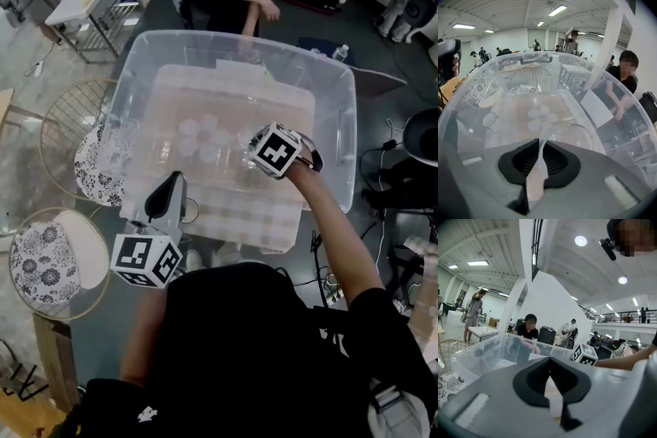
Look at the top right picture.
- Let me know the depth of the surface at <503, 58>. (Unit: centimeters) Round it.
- Looks like 21 centimeters.
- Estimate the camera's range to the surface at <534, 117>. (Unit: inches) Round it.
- 15 inches from the camera.
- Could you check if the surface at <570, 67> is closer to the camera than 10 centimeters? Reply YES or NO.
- NO
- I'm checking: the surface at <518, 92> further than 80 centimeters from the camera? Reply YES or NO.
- NO
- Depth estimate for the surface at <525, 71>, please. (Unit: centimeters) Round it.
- Somewhere near 32 centimeters.
